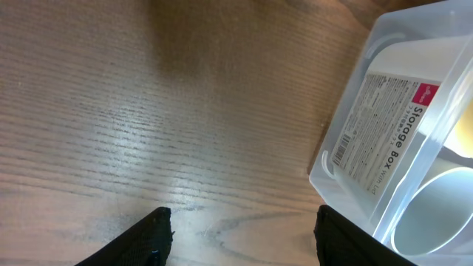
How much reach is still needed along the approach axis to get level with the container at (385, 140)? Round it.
7 centimetres.

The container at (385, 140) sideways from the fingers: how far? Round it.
Right: 10 centimetres.

